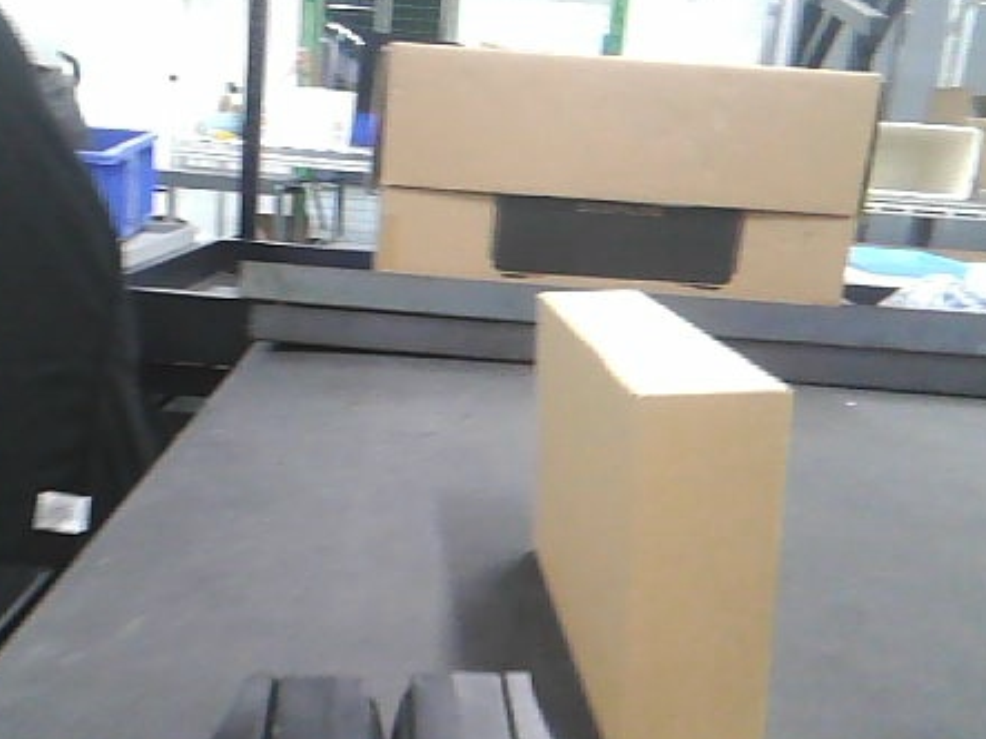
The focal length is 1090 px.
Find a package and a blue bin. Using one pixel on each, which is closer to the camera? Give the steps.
Package: at (530, 165), depth: about 106.8 cm
Blue bin: at (119, 159), depth: about 184.6 cm
Compare the depths: 106.8 < 184.6
Closer to the camera: package
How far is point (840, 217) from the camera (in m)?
1.085
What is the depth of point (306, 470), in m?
0.753
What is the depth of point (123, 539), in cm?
62.5
